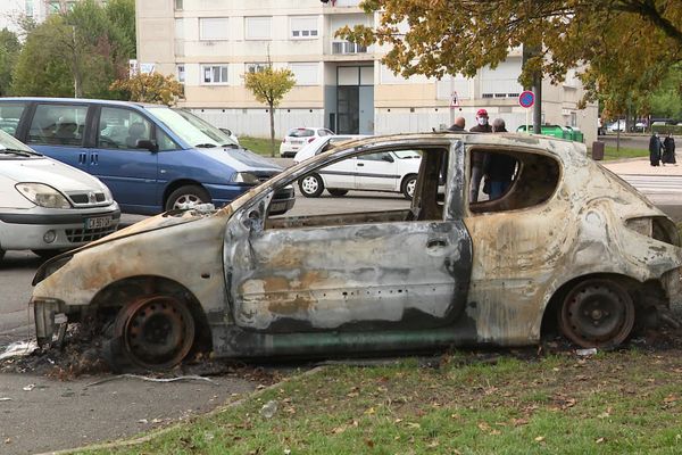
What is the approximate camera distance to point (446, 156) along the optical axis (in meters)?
6.16

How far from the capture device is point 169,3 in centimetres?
6256

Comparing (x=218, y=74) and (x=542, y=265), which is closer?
(x=542, y=265)

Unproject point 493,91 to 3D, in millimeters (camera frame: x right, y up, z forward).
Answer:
(10082, 8957, 53656)

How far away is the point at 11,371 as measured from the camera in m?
5.98

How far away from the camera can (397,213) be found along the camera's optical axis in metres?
7.13

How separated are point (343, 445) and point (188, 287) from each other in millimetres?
2172

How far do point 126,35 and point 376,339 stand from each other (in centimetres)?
7340

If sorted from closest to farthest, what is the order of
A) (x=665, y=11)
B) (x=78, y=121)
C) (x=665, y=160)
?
(x=665, y=11), (x=78, y=121), (x=665, y=160)

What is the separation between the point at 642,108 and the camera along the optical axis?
14.6 metres

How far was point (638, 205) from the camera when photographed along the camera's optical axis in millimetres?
5953

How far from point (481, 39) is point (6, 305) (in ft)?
21.2

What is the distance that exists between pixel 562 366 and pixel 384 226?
154 centimetres

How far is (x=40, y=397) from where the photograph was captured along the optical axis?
5.35 metres

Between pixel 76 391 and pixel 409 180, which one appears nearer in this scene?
pixel 76 391

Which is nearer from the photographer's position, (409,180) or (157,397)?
(157,397)

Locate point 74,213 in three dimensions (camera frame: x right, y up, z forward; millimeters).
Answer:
(-3051, 163, 9312)

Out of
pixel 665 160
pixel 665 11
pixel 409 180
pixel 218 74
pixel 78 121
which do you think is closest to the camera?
pixel 665 11

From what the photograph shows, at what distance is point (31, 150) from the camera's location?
33.7ft

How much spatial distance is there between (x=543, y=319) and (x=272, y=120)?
43.6m

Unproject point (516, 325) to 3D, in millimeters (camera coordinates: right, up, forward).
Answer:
(1250, -700, 5793)

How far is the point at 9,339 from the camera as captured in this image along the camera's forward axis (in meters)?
6.89

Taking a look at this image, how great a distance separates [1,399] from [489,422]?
317 centimetres
